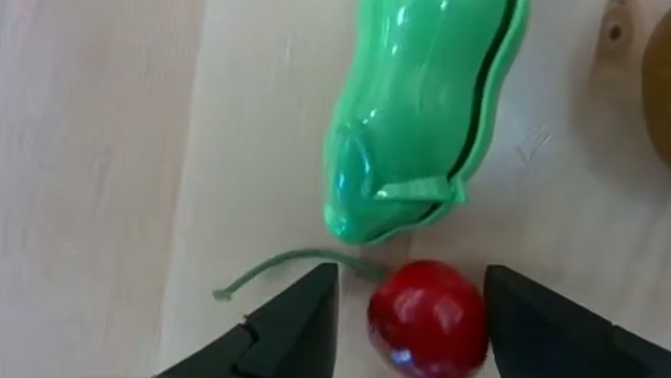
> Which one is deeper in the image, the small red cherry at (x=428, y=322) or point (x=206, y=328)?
Point (x=206, y=328)
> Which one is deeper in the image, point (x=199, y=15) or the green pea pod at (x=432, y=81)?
Point (x=199, y=15)
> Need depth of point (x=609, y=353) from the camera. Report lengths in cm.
Approx. 6.1 cm
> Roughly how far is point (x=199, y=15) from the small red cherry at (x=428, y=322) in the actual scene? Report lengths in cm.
Approx. 8.2 cm
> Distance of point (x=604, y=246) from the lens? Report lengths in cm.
Approx. 10.8 cm
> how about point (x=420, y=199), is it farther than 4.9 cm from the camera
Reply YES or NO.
YES
